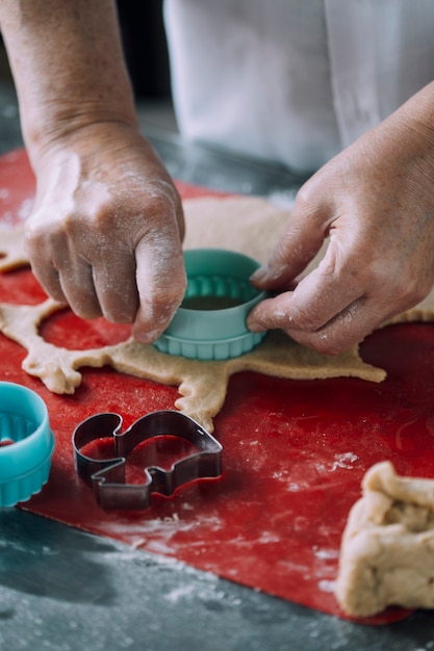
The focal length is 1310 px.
I'd like the distance from the camera to the surface at (378, 177). [centimetres]
65.9 cm.
Depth-wise, the surface at (246, 436) or the surface at (282, 20): which comes first?
The surface at (246, 436).
How far off is the round fluted cookie cutter located at (214, 307) from the surface at (246, 436), in centimetres?
10.4 cm.
Please give distance of the surface at (282, 20) from the surface at (378, 177). [centimetres]
20.3 cm.
Camera distance of the round fluted cookie cutter located at (214, 307), in centimetres?
73.7 cm.
distance camera the surface at (317, 200)
[centimetres]
67.4 cm.
